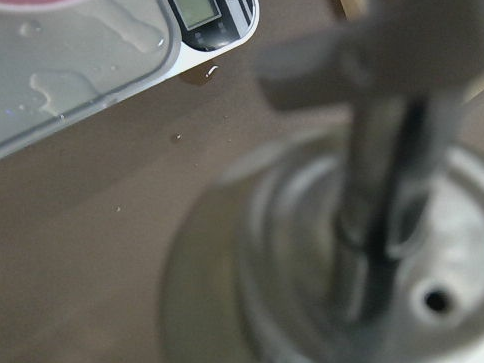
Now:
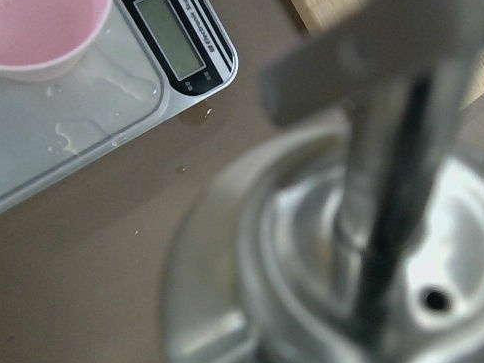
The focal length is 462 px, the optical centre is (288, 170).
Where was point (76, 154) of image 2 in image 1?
[56, 116]
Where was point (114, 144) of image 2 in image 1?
[104, 105]
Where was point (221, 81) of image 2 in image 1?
[237, 36]
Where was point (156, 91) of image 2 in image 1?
[163, 42]
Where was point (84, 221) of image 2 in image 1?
[55, 194]
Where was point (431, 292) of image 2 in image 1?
moved
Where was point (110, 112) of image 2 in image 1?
[104, 65]
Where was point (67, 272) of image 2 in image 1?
[30, 255]
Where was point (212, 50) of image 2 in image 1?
out of view
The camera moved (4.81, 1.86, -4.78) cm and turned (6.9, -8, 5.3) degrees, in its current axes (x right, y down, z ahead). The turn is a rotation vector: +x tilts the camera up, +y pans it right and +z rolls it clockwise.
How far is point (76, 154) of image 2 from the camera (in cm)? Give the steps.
Match in image 1: (56, 116)
Lens distortion: small
Corrected for the turn = (56, 116) rotated by (-6.9, 8, -5.3) degrees = (131, 191)
Shift in x = 131 − 76 = 55 px
Pixels from centre = 131 − 288 = -157 px
Depth = (focal length × move right − pixels from centre × move ahead) ÷ shift = (462 × 4.81 − (-157) × (-4.78)) ÷ 55 = (2222.22 − 750.46) ÷ 55 = 1471.76 ÷ 55 = 26.8 cm
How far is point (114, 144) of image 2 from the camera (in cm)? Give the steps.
Match in image 1: (104, 105)
Lens distortion: small
Corrected for the turn = (104, 105) rotated by (-6.9, 8, -5.3) degrees = (174, 176)
Shift in x = 174 − 114 = 60 px
Pixels from centre = 174 − 288 = -114 px
Depth = (focal length × move right − pixels from centre × move ahead) ÷ shift = (462 × 4.81 − (-114) × (-4.78)) ÷ 60 = (2222.22 − 544.92) ÷ 60 = 1677.3 ÷ 60 = 28.0 cm
